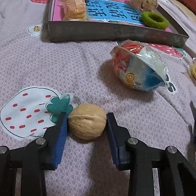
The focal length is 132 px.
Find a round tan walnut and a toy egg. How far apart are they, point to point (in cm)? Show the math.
Round tan walnut: at (86, 121), depth ≈ 10.5 cm
Toy egg: at (139, 68), depth ≈ 12.3 cm
Offset across the image ≈ 6.9 cm
Depth offset = 12.3 − 10.5 = 1.8 cm
Distance = √(offset across the image² + depth offset²) = √(6.9² + 1.8²) = 7.1 cm
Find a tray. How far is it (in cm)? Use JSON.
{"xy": [111, 33], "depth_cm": 20.5}
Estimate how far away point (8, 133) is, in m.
0.099
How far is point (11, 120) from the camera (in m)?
0.107
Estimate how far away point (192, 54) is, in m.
0.231
